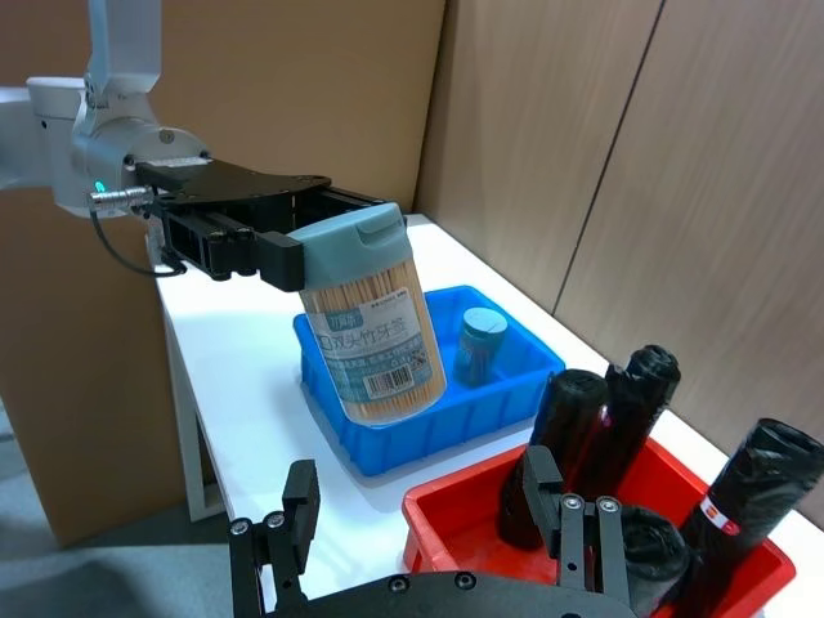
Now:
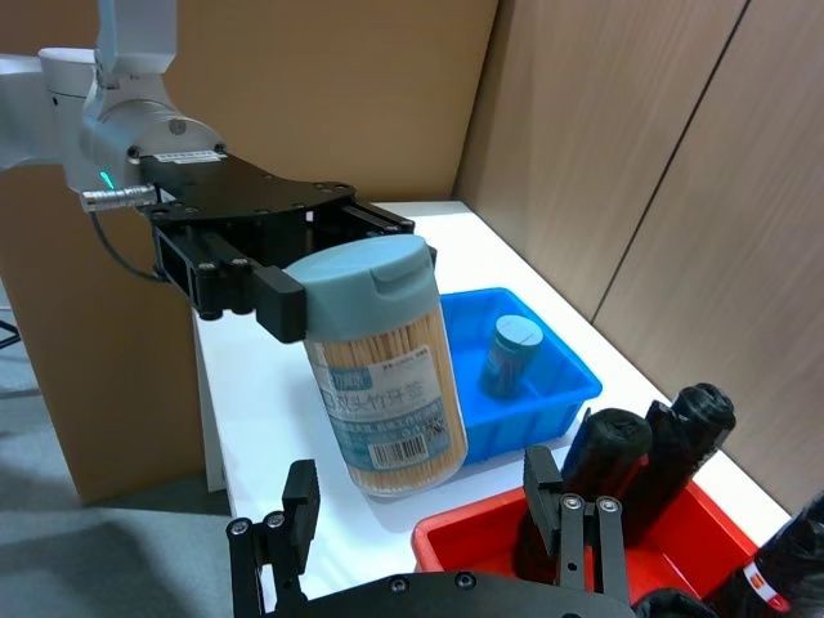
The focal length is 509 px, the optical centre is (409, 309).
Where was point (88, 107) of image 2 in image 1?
[78, 127]
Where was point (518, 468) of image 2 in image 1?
[495, 447]
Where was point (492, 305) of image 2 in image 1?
[459, 302]
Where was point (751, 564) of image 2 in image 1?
[705, 499]
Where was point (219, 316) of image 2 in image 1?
[228, 277]
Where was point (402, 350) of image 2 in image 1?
[385, 291]
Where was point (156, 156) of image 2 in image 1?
[150, 162]
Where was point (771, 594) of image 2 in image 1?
[724, 521]
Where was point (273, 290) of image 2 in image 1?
[276, 246]
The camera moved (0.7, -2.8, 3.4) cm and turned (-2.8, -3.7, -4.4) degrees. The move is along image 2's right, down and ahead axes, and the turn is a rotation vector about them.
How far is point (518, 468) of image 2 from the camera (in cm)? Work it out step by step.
In image 1: (495, 447)
Lens distortion: small
With the camera's turn undone = (495, 447) rotated by (2.8, 3.7, 4.4) degrees = (518, 430)
Shift in y = 430 − 468 = -38 px
Pixels from centre = 430 − 309 = 121 px
Depth = (focal length × move down − pixels from centre × move ahead) ÷ shift = (509 × (-2.8) − 121 × 3.4) ÷ (-38) = (-1425.2 − 411.4) ÷ (-38) = -1836.6 ÷ (-38) = 48.3 cm
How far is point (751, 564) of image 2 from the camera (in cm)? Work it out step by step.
In image 1: (705, 499)
Lens distortion: small
With the camera's turn undone = (705, 499) rotated by (2.8, 3.7, 4.4) degrees = (730, 502)
Shift in y = 502 − 564 = -62 px
Pixels from centre = 502 − 309 = 193 px
Depth = (focal length × move down − pixels from centre × move ahead) ÷ shift = (509 × (-2.8) − 193 × 3.4) ÷ (-62) = (-1425.2 − 656.2) ÷ (-62) = -2081.4 ÷ (-62) = 33.6 cm
